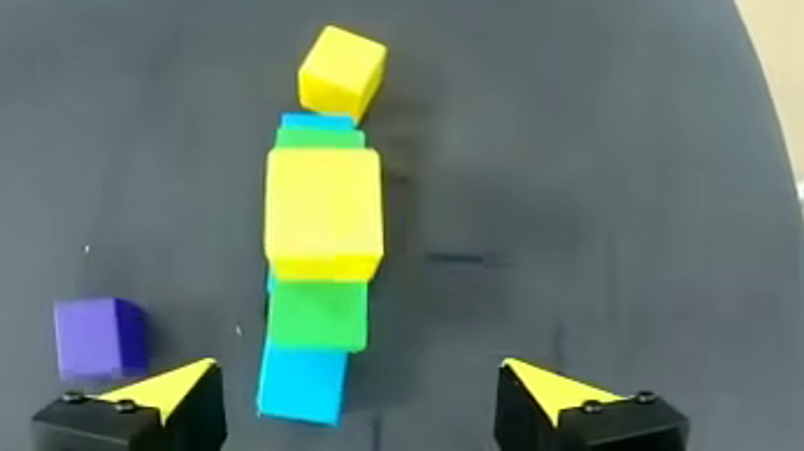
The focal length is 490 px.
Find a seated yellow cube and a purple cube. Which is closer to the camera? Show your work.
Seated yellow cube: at (324, 191), depth ~ 12.7 cm
Purple cube: at (101, 331), depth ~ 16.1 cm
Comparison: 12.7 < 16.1
Closer: seated yellow cube
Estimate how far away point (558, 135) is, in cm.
24.4
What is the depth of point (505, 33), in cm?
26.5
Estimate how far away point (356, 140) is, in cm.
16.7
